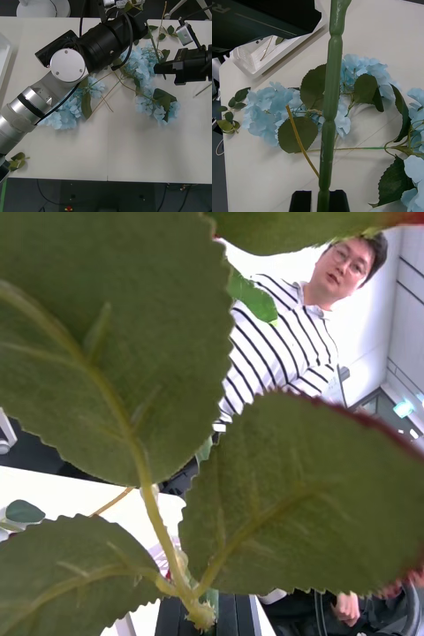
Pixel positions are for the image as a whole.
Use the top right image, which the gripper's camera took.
the blue flowers at (269, 108) → the surface at (275, 201) length (m): 0.204
depth gap the surface at (399, 46) vs the surface at (370, 71) (m): 0.096
the blue flowers at (269, 108) distance from viewpoint (m): 0.409
